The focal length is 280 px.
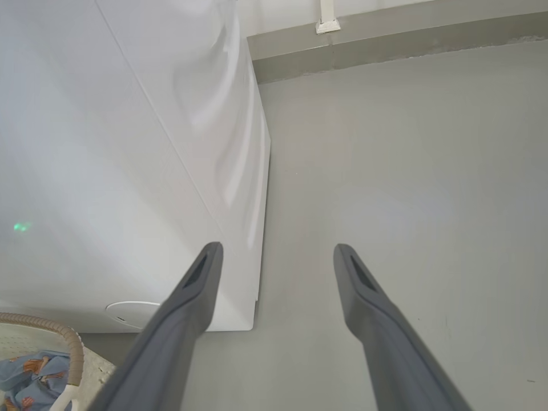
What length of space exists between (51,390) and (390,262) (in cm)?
46.2

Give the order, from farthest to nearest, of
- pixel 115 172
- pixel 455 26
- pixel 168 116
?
pixel 455 26
pixel 168 116
pixel 115 172

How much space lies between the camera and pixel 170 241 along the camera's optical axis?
7.65 inches

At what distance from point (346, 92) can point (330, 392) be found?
2.234 feet

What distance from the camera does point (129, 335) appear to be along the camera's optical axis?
1.236ft

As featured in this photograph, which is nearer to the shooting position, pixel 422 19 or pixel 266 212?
pixel 266 212

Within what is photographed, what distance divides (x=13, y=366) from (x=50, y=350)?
0.08m

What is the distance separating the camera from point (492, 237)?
0.39 meters

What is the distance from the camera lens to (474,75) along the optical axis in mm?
684

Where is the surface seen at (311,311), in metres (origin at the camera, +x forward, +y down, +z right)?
(0.373, 0.141, 0.050)

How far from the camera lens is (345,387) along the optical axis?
30.8 cm

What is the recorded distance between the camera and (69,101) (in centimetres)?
11.7

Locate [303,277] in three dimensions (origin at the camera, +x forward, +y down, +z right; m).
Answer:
(0.410, 0.106, 0.044)

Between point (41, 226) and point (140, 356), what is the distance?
7.12 inches

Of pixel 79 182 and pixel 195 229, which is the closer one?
pixel 79 182

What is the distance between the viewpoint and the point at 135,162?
0.508 ft

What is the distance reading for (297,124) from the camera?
2.266ft

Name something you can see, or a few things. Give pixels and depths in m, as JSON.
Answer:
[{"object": "grey skirting", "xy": [418, 40], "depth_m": 0.771}]
